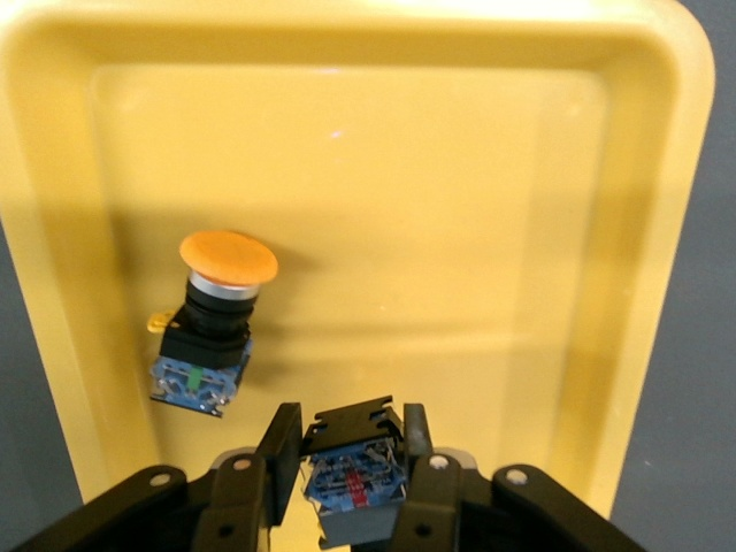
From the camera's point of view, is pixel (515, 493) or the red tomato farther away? Not in this picture.
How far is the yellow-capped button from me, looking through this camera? 14.4 centimetres.
